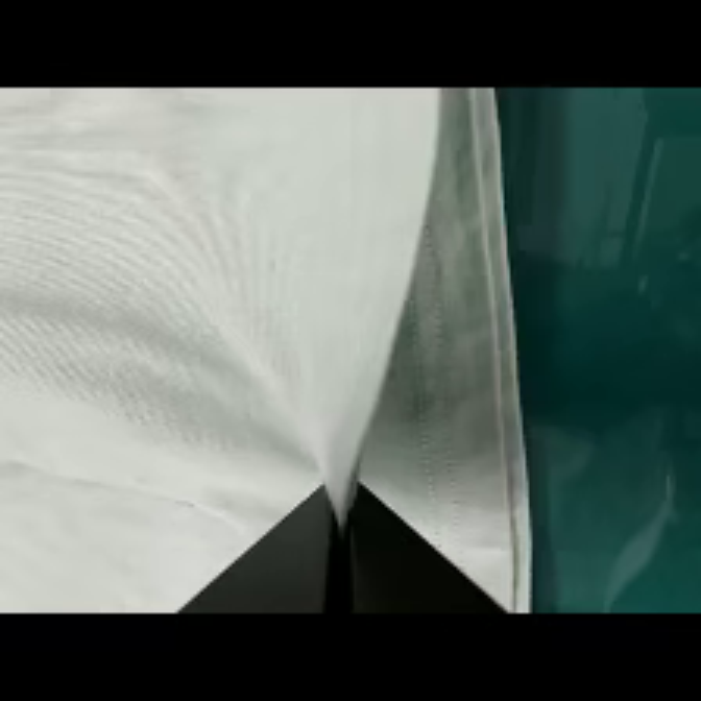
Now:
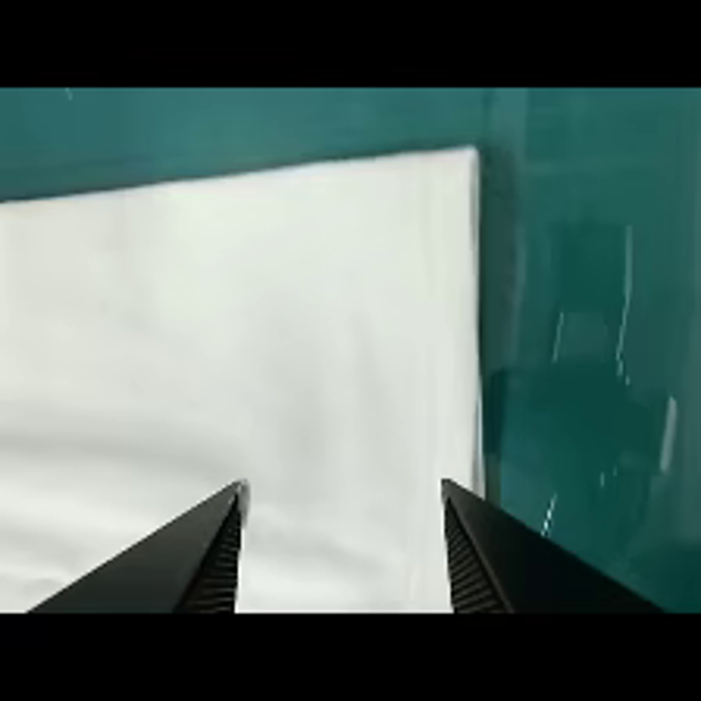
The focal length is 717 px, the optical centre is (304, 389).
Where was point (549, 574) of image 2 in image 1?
on the gripper
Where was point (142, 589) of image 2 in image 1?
on the gripper
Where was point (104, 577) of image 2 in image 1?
on the gripper
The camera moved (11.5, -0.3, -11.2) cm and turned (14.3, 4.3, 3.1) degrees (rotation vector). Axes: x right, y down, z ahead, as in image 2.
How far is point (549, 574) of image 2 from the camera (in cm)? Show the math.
Same point in image 1: it moves with the camera, so can't triangulate
Estimated depth ≈ 11.9 cm
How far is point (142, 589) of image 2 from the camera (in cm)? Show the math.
Same point in image 1: it moves with the camera, so can't triangulate
Estimated depth ≈ 11.3 cm
